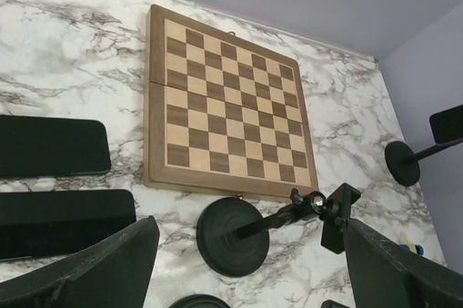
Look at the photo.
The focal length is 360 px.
Relative to the gripper, how far over to the left or right is the chessboard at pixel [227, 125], in centimetres? Answer: 5.0 centimeters left.
Measure the gap from the fingertips to the phone at pixel [13, 146]. Measure in centimetres. Answer: 35.3 centimeters.
How far away along the pointing direction is the chessboard from the gripper fingertips, in centimetres? Answer: 32.8 centimeters.
